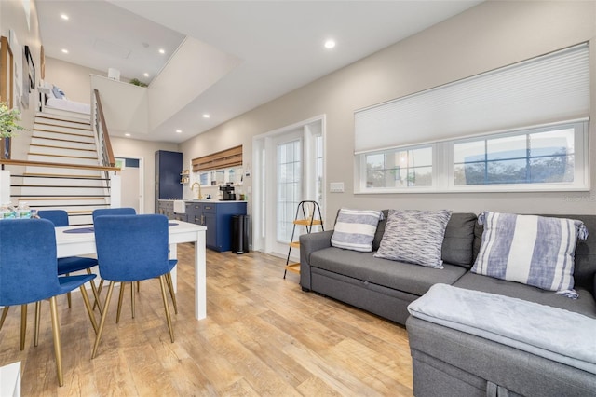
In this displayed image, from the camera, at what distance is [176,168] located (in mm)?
7387

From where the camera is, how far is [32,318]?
2246 mm

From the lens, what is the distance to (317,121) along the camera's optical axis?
3.71 metres

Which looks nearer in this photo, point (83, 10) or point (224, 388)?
point (224, 388)

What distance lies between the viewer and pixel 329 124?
349 cm

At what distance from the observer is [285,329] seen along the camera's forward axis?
204 centimetres

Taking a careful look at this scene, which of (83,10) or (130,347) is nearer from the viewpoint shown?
(130,347)

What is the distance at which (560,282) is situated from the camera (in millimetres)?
1595

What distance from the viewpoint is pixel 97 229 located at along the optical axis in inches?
67.7

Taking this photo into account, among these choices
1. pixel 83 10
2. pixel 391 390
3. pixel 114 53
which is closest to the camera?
pixel 391 390

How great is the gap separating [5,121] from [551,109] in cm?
371

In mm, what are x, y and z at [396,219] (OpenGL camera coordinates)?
(958, -204, -2514)

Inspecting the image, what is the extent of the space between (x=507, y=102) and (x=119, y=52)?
774cm

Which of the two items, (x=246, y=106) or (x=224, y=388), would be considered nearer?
(x=224, y=388)

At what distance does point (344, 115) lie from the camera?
3.31 meters

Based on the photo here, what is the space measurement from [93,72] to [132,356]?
8381 millimetres

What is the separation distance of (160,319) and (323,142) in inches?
107

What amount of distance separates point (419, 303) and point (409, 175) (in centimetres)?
183

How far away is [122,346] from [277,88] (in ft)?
11.8

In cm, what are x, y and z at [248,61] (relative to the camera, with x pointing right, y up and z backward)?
(-61, 168, -315)

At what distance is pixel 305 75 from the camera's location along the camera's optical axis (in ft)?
11.6

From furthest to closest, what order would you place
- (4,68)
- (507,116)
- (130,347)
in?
(4,68)
(507,116)
(130,347)

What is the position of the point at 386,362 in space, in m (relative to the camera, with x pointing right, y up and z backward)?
(0.56, -1.03, -1.62)
